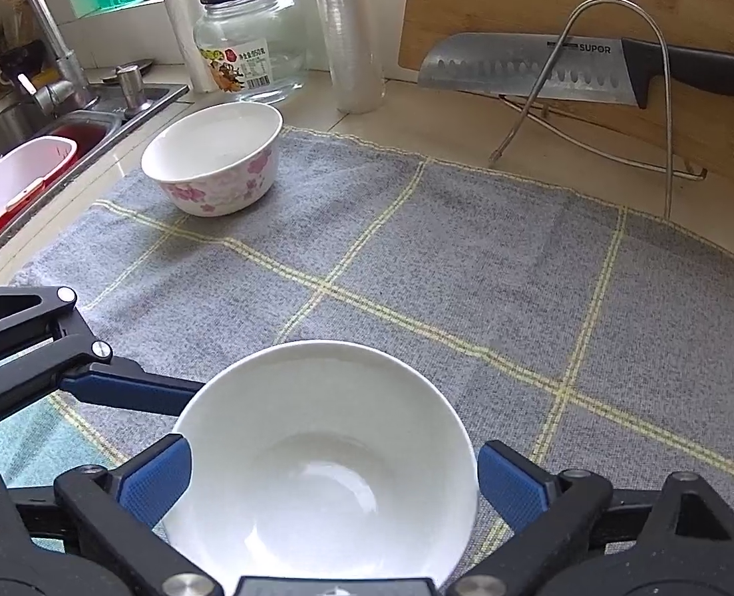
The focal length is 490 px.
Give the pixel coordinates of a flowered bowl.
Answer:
[213,159]

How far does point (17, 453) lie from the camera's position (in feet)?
0.78

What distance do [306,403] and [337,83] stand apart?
1.192 ft

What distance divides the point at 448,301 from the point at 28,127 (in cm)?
96.5

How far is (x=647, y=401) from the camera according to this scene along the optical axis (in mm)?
231

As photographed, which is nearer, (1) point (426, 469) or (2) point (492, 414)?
(1) point (426, 469)

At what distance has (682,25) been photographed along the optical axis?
0.805ft

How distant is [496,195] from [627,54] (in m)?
0.14

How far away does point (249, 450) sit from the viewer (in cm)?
16.9

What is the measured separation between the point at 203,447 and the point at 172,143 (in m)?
0.30

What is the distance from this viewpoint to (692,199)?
33.0 cm

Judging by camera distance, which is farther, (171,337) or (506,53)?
(506,53)

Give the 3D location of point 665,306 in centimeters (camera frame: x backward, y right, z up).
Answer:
(-26.9, 18.6, -0.2)

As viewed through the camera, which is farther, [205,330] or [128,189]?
[128,189]

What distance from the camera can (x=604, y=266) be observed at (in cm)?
29.5

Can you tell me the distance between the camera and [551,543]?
65 millimetres

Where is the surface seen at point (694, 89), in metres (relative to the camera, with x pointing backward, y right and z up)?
(-0.256, 0.219, 0.141)

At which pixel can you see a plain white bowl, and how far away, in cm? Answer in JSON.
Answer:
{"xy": [327, 465], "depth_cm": 16.6}

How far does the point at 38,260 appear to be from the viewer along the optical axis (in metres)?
0.36
